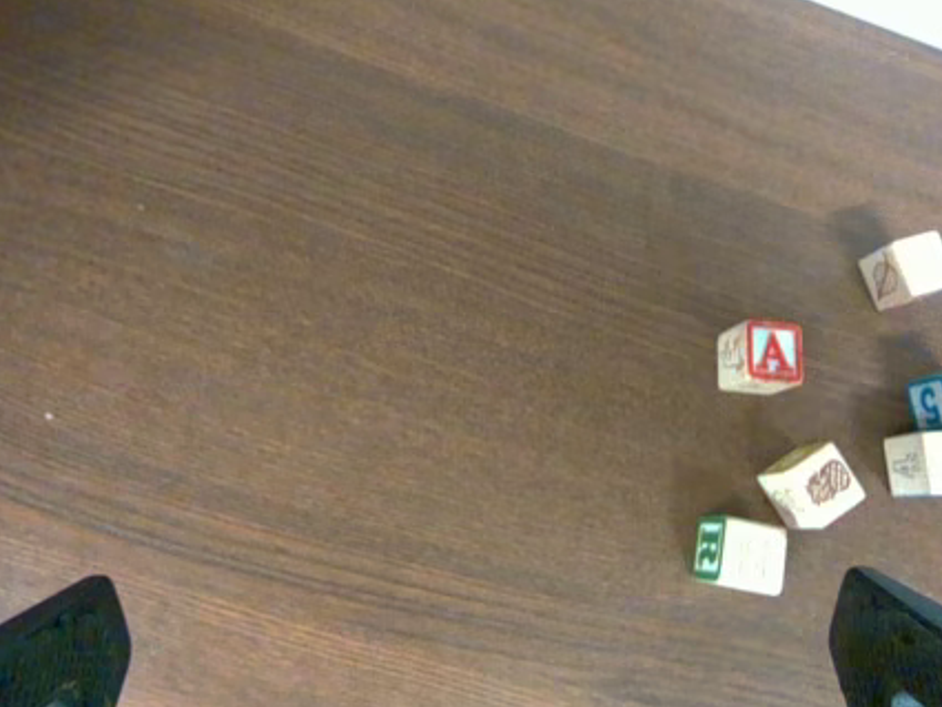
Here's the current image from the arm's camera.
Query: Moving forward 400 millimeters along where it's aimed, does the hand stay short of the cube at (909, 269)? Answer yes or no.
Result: no
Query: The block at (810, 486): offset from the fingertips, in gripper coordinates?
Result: 15.5 centimeters to the right, 13.2 centimeters down, 20.9 centimeters forward
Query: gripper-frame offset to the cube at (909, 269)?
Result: 22.7 centimeters to the right, 5.3 centimeters down, 29.3 centimeters forward
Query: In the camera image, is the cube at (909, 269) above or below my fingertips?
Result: above
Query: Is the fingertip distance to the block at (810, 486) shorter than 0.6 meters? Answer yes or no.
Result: yes
